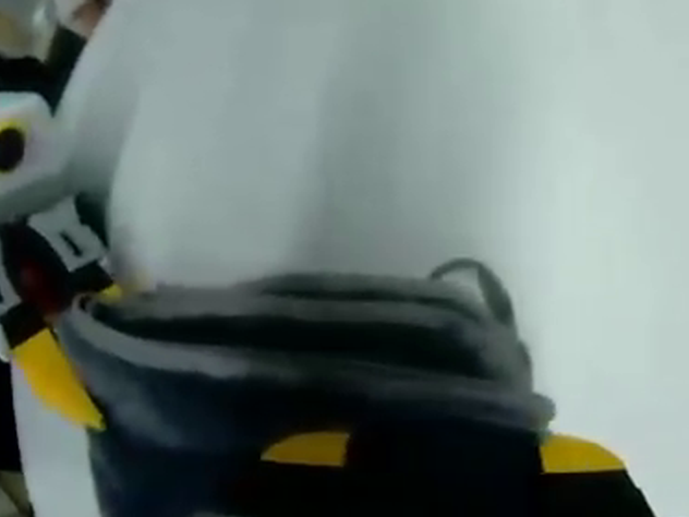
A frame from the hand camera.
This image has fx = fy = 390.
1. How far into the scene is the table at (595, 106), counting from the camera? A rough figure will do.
0.14 m
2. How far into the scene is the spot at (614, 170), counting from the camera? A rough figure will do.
0.14 m
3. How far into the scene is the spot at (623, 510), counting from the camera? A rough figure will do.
0.06 m
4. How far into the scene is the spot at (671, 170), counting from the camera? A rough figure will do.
0.13 m
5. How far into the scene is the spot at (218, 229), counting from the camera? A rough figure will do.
0.19 m
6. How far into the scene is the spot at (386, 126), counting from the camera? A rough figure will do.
0.17 m
